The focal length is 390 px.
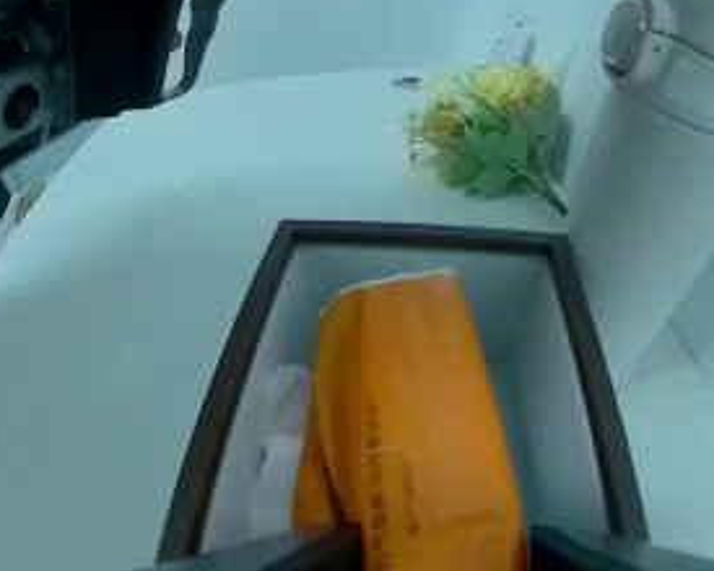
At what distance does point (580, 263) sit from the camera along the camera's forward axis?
148 mm

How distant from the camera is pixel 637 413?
0.183 m

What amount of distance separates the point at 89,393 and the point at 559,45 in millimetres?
483

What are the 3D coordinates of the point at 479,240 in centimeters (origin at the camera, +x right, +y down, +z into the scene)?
(5.2, -2.1, 16.5)

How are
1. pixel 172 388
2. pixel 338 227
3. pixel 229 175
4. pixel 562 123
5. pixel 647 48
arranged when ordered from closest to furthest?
pixel 647 48 < pixel 338 227 < pixel 172 388 < pixel 562 123 < pixel 229 175

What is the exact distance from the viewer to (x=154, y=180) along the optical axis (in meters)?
0.427

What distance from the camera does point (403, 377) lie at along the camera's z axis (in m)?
0.107

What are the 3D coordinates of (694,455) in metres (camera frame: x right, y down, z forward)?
(0.191, 0.096, 0.157)

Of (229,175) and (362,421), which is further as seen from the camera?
(229,175)

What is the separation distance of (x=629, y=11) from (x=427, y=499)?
0.501ft

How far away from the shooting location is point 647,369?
20.2 cm

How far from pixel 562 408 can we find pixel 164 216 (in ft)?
1.226

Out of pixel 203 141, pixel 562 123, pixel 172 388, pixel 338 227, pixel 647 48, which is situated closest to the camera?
pixel 647 48

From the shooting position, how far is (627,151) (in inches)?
4.35

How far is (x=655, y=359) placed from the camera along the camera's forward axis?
0.207 m

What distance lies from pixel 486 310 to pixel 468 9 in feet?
1.871

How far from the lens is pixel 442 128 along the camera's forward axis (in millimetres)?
364

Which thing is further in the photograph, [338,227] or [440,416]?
[338,227]

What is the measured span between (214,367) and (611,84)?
0.819 feet

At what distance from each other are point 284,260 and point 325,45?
0.619 m

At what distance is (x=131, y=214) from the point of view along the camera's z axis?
0.383 meters

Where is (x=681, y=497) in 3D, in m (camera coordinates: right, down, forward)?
(0.171, 0.113, 0.144)

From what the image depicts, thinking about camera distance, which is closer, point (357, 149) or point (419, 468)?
point (419, 468)
